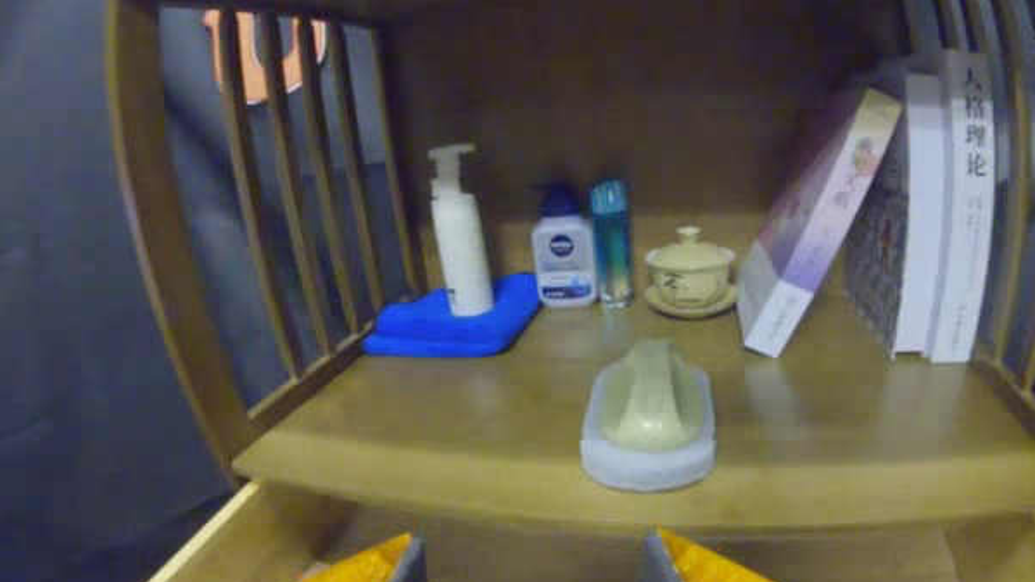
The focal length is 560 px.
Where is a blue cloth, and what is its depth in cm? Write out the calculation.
Location: (420, 330)
Endpoints: (365, 345), (537, 306)
Apparent span = sqrt((537 - 365)**2 + (345 - 306)**2) = 176 px
True span ~ 16.6 cm
Distance from the camera = focal length * true span / apparent span = 560 * 16.6 / 176 = 52.8 cm
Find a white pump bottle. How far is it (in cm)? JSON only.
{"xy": [458, 232], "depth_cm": 51.4}
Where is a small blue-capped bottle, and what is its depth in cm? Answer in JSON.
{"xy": [612, 201], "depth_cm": 49.5}
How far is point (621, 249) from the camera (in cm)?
52.3
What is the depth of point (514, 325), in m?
0.49
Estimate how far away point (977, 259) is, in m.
0.32
